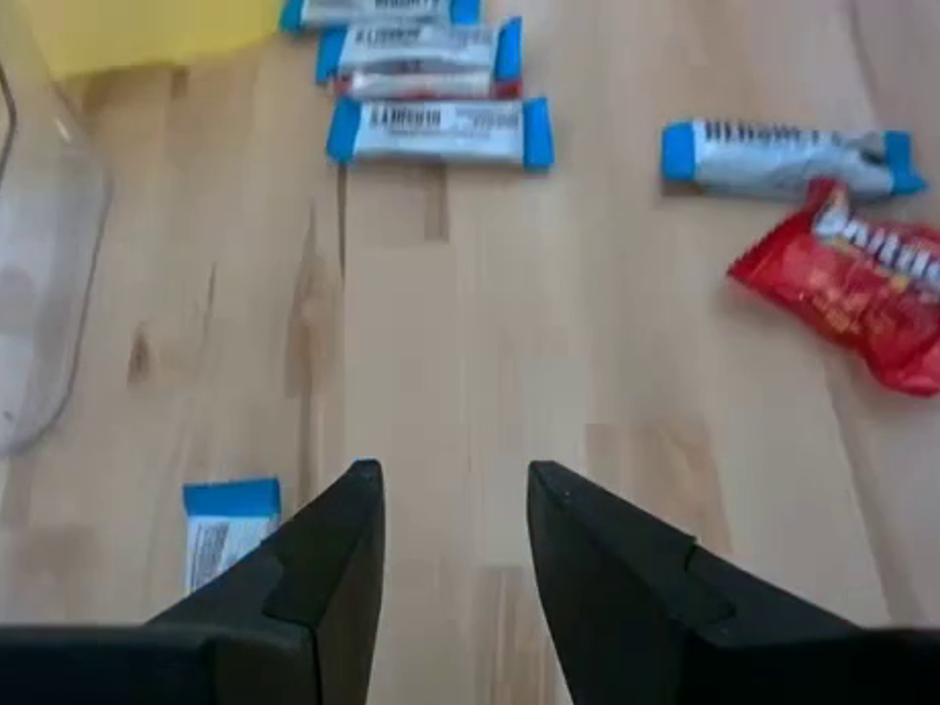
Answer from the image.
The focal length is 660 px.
to reach the crinkly red packet at pixel x=902, y=288 the gripper should move how much each direction in its frame

right by 164 millimetres, up by 6 millimetres, forward by 127 millimetres

